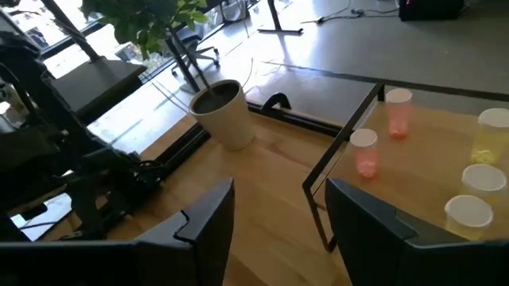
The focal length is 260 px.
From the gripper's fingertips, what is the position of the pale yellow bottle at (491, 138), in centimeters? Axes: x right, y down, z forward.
(21.2, -2.3, 13.5)

